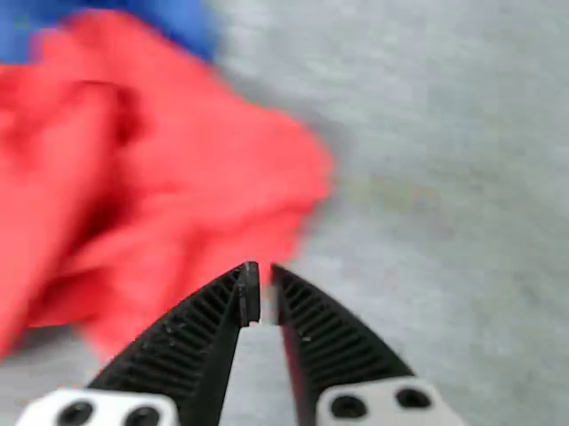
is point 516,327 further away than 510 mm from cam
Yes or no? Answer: no
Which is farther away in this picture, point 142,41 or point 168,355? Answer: point 142,41
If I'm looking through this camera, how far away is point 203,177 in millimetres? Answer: 205 mm
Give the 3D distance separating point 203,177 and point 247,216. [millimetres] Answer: 30 mm
